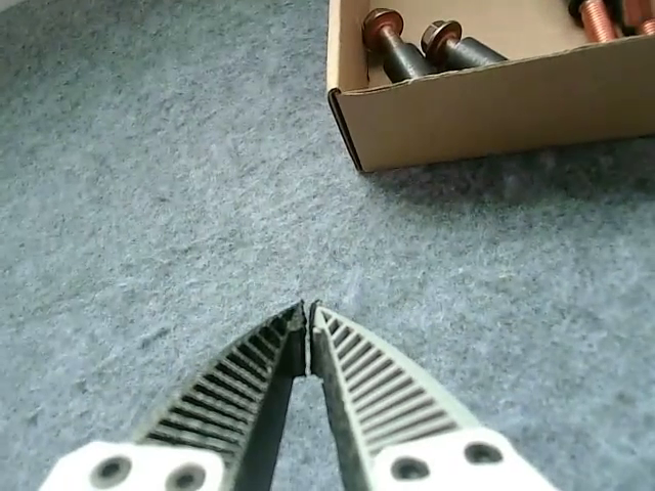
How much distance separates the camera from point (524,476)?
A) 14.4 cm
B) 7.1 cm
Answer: B) 7.1 cm
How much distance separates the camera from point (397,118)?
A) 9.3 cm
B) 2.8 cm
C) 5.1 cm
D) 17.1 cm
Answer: D) 17.1 cm
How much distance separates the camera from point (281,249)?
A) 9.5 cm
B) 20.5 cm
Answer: B) 20.5 cm
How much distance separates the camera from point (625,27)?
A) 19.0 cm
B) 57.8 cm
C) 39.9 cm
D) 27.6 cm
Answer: A) 19.0 cm
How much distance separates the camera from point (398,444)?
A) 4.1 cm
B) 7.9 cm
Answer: B) 7.9 cm
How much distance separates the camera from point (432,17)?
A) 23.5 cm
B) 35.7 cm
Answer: A) 23.5 cm
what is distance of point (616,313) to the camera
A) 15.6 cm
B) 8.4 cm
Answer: A) 15.6 cm
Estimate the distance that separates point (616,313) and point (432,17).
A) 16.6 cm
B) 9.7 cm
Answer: A) 16.6 cm
